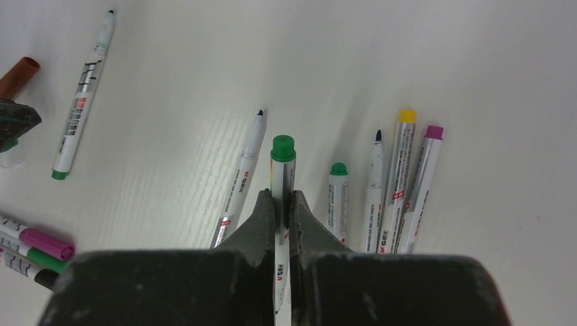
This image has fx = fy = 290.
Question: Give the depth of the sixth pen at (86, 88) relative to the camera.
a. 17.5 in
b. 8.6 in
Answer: b

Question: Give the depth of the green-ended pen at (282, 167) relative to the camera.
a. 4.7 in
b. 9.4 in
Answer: a

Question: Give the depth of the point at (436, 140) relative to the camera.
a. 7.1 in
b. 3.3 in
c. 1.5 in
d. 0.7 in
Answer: a

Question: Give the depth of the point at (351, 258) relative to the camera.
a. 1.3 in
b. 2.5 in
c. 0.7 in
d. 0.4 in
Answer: a

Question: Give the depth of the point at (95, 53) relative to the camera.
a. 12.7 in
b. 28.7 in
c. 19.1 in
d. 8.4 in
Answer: d

